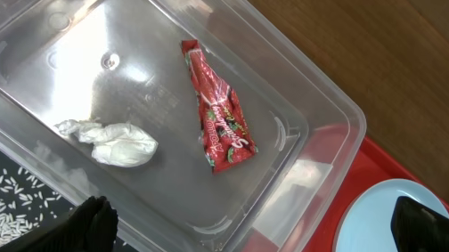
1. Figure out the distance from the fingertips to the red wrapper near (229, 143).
0.203 meters.
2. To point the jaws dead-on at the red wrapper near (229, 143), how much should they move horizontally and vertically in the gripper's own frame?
Left 0.026 meters, then down 0.090 meters.
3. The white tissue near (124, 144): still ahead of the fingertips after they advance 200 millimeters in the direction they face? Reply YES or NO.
NO.
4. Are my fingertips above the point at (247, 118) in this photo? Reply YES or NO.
NO.
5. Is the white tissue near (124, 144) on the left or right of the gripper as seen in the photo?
Left.
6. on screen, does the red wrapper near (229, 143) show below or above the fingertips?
Above.
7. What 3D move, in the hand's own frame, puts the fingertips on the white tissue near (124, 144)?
Left 0.111 meters, then down 0.063 meters, then forward 0.137 meters.
